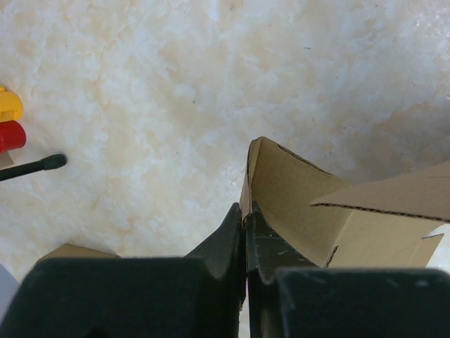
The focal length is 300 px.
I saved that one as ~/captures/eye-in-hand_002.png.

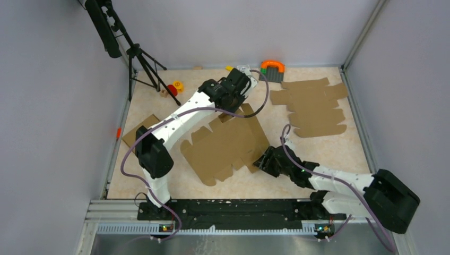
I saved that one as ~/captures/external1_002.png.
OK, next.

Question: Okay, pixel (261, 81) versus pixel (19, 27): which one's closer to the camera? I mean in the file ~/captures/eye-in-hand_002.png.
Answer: pixel (261, 81)

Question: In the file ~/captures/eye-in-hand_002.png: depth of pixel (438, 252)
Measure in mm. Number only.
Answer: 299

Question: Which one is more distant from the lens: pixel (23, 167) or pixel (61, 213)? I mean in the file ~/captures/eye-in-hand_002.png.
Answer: pixel (61, 213)

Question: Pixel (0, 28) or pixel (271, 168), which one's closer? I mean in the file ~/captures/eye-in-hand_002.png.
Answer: pixel (271, 168)

